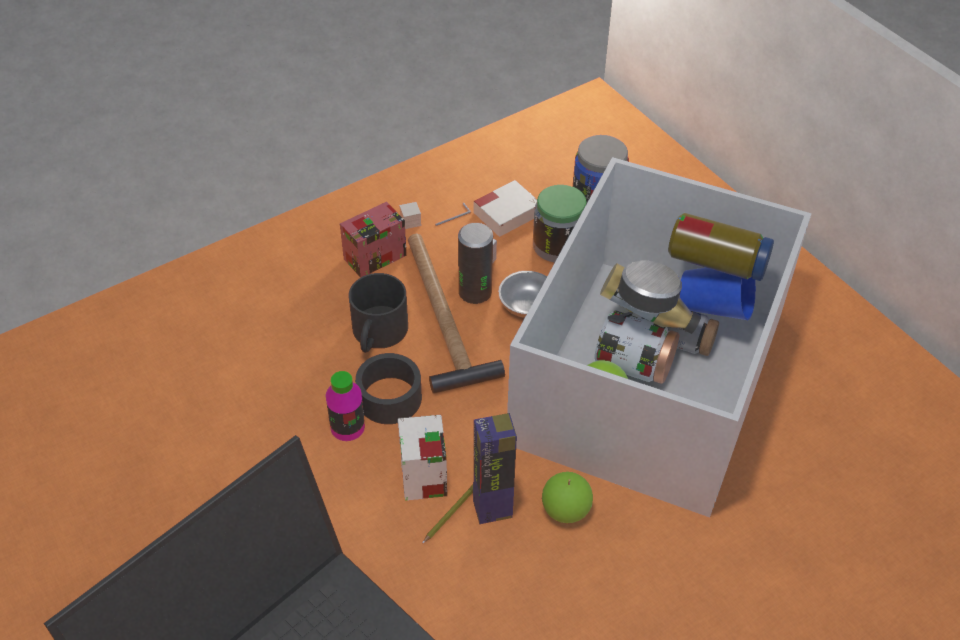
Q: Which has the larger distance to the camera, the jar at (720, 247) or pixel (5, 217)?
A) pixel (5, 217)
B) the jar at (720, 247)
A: A
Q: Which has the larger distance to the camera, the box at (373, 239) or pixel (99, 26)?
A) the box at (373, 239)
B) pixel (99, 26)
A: B
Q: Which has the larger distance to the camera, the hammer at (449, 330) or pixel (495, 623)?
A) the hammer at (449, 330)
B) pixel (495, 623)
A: A
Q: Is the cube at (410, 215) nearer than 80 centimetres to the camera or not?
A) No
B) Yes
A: A
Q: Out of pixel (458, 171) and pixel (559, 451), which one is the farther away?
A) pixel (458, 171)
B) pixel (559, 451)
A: A
